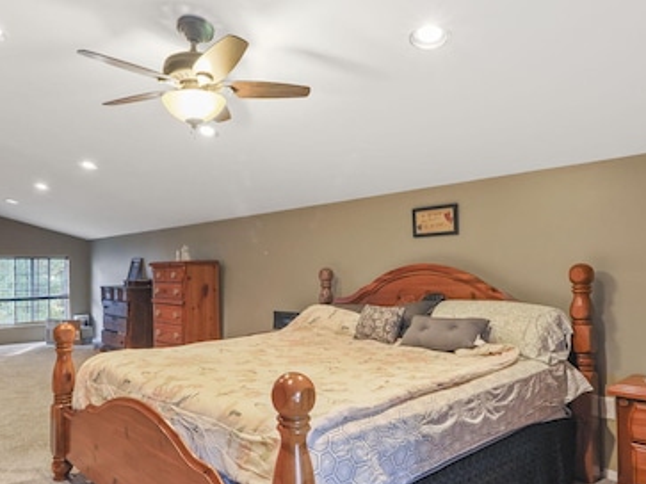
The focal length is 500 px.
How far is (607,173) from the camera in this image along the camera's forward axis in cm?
312

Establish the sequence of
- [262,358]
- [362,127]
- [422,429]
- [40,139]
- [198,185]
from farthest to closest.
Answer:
[198,185] > [40,139] > [362,127] > [262,358] > [422,429]

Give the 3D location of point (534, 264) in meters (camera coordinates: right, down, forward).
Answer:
(1.37, 0.16, 3.37)

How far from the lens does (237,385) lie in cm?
197

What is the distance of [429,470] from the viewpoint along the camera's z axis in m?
1.86

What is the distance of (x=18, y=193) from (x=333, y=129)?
4766 mm

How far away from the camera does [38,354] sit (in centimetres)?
674

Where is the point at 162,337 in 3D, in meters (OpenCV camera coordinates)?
(-1.91, 1.13, 5.65)

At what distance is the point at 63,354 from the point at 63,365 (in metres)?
0.09

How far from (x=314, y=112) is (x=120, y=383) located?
1.94 m

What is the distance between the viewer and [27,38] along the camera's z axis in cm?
263

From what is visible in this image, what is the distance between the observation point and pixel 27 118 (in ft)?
12.1

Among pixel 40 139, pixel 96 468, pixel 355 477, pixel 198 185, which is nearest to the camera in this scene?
pixel 355 477

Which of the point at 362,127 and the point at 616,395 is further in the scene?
the point at 362,127

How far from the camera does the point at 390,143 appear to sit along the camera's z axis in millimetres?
3392

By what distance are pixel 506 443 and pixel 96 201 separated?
531 centimetres

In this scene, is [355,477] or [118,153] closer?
[355,477]

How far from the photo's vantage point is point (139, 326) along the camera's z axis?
6.73 meters

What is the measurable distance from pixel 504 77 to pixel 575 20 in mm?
459

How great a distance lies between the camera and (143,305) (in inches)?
267

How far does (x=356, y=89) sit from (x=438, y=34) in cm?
64

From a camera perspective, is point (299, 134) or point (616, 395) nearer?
point (616, 395)

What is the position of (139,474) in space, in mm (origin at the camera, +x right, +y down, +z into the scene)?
(-777, 981, 1946)
